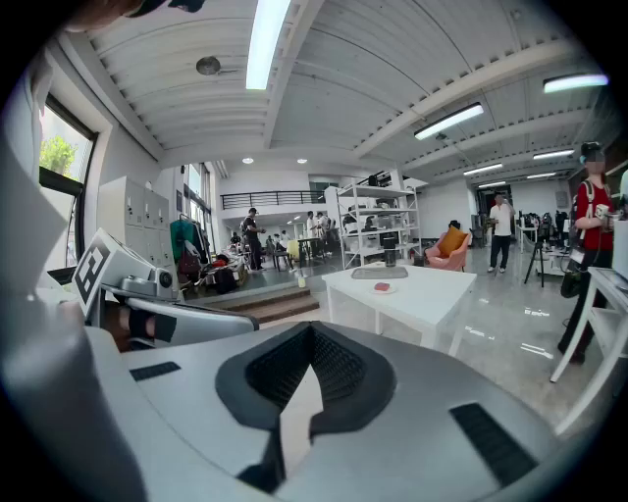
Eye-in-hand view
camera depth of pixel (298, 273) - 337 cm
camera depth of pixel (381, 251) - 271 cm
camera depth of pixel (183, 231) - 225 cm
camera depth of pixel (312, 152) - 269 cm
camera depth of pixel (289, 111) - 171 cm
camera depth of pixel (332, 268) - 347 cm
